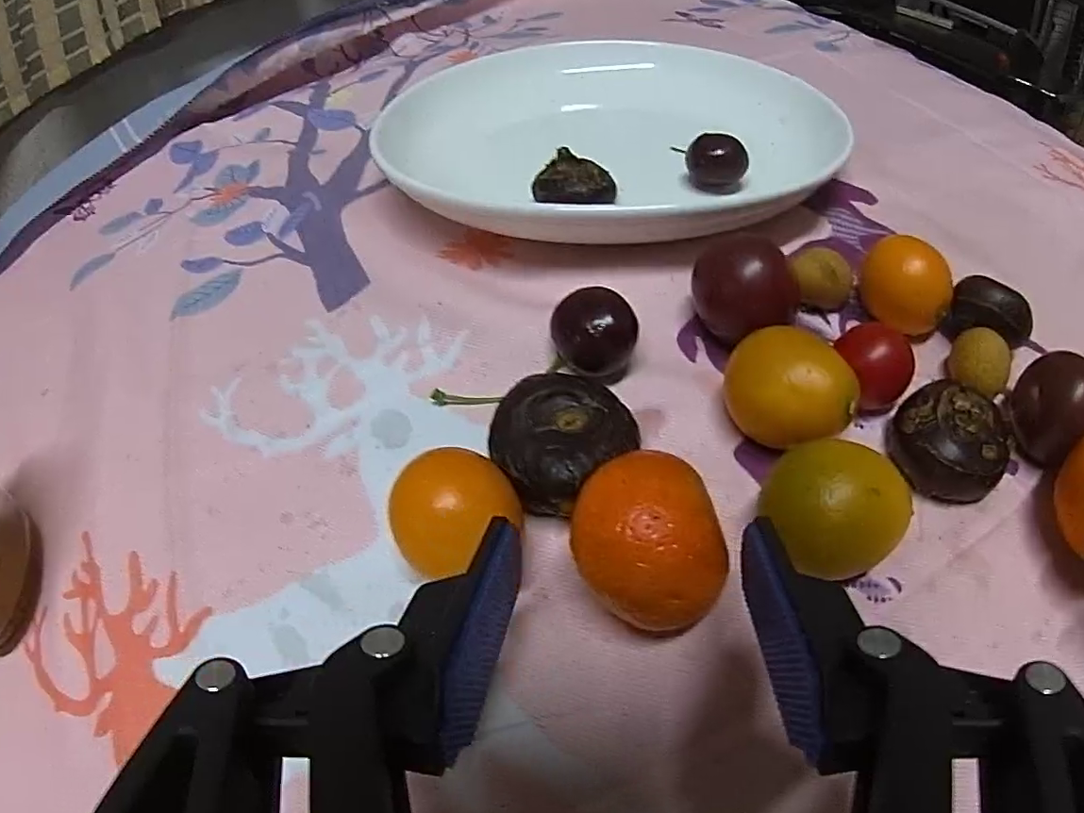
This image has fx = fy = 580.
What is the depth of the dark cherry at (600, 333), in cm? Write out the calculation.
True size ≈ 2.8 cm
Endpoints: (552, 316), (634, 346)
Size in pixels = √((634 − 552)² + (346 − 316)²) = 87 px
Distance from the camera = focal length × true size ÷ size in pixels = 580 × 2.8 ÷ 87 = 18.7 cm
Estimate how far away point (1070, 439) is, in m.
0.148
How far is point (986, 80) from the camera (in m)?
0.825
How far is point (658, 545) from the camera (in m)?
0.119
